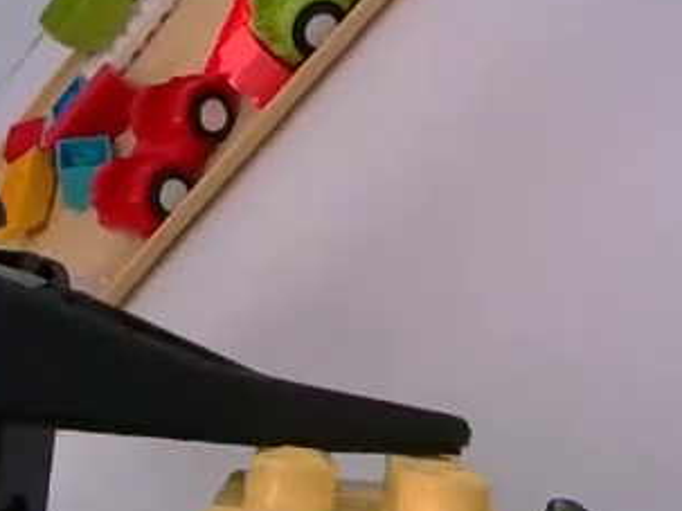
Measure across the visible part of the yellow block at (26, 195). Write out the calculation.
Physical size: about 5.6 cm
Edges: (23, 234), (31, 151)
Apparent size = sqrt((31 - 23)^2 + (234 - 151)^2) = 83 px
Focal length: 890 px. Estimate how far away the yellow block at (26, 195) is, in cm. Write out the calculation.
Distance = focal length * physical size / apparent size = 890 * 5.6 / 83 = 60.0 cm
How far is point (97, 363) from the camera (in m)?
0.103
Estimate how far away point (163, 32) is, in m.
0.592
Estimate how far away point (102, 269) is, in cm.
49.8
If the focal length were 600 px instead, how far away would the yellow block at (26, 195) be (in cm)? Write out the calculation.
Distance = focal length * physical size / apparent size = 600 * 5.6 / 83 = 40.5 cm
